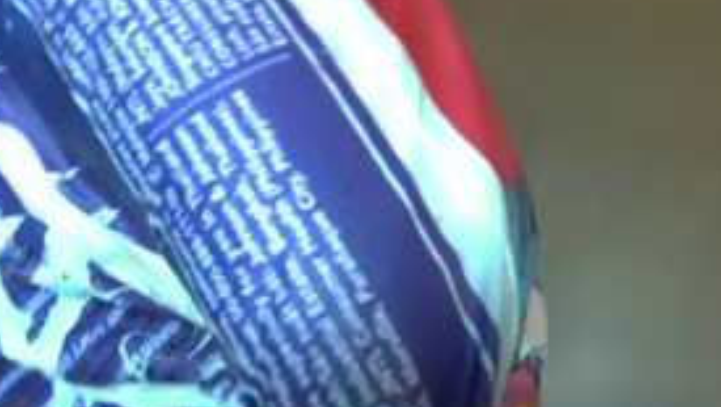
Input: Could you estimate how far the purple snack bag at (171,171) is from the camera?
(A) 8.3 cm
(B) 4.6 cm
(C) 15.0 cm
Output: A
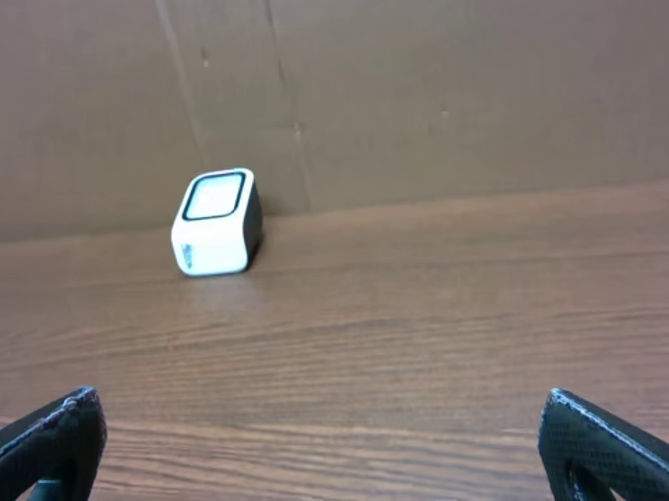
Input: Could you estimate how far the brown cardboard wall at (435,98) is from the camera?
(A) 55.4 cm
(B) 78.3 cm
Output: A
